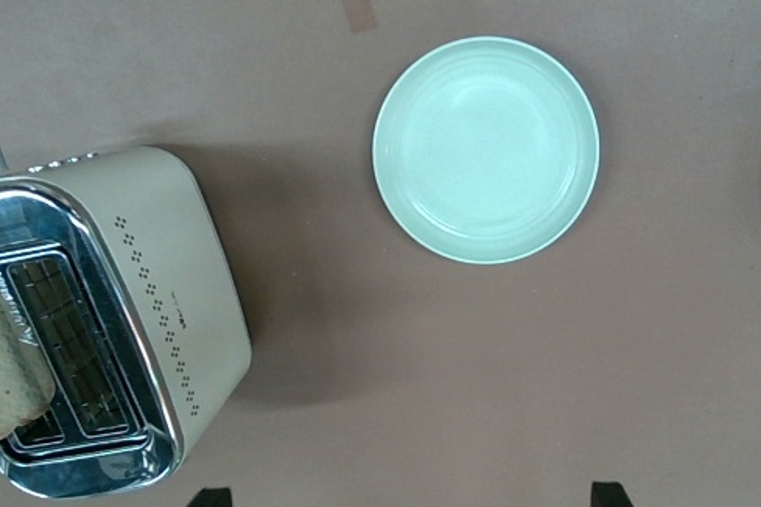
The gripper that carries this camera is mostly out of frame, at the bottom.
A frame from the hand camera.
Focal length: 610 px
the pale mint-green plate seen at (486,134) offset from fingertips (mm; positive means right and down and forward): +38, -149, +391
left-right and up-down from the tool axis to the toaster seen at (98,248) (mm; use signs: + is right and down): -230, -55
